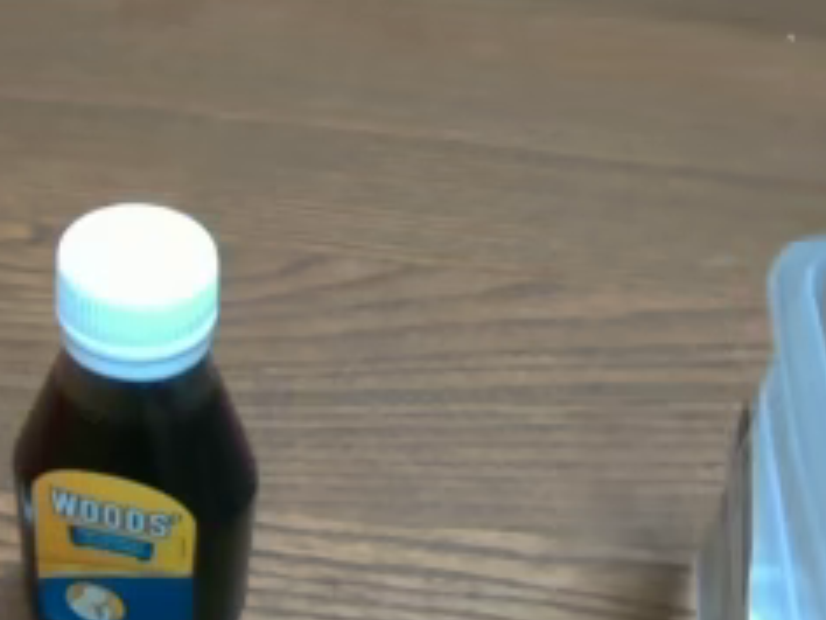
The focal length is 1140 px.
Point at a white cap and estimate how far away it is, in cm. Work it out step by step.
Position in the image: (134, 246)
Endpoints: (138, 204), (138, 380)
Apparent span = 380 - 204 = 176 px
True span ≈ 3.3 cm
Depth = focal length × true span / apparent span = 1140 × 3.3 / 176 = 21.4 cm
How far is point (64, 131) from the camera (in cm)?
44.7
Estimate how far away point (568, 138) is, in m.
0.49
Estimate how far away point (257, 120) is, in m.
0.47
